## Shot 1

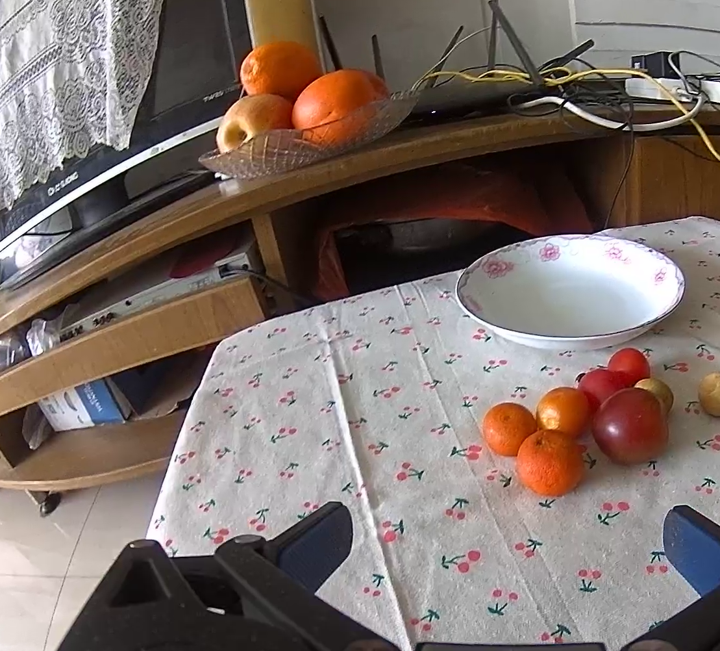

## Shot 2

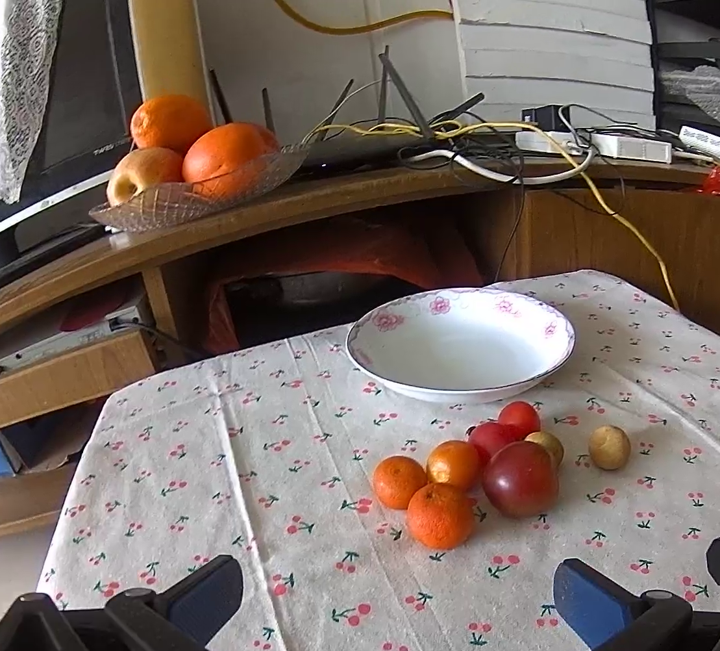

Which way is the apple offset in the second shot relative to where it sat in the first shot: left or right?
left
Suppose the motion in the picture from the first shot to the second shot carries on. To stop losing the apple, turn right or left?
left
